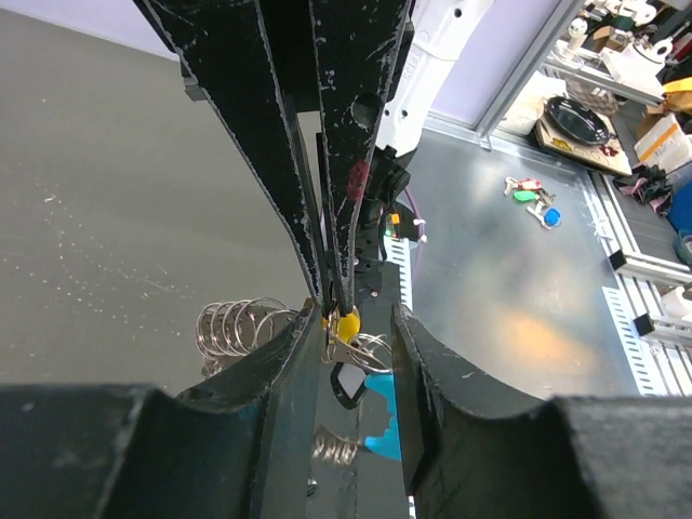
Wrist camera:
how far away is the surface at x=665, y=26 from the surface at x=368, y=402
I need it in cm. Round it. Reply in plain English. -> Straight-line distance, the surface at x=368, y=402 to the surface at x=665, y=26: 157 cm.
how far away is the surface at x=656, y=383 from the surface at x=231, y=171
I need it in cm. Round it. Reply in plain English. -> Straight-line distance, the surface at x=231, y=171 to the surface at x=656, y=383: 67 cm.
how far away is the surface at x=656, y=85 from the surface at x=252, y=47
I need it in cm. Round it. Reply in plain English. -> Straight-line distance, the surface at x=252, y=47 to the surface at x=656, y=85: 146 cm.
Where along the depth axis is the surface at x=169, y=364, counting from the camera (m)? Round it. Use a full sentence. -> The surface at x=169, y=364 has a depth from the camera of 0.41 m.
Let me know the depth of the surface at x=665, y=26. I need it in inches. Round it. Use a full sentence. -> The z-distance from the camera to the surface at x=665, y=26 is 52 in.
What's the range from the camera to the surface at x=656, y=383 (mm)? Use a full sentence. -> The camera sees the surface at x=656, y=383 at a depth of 596 mm.
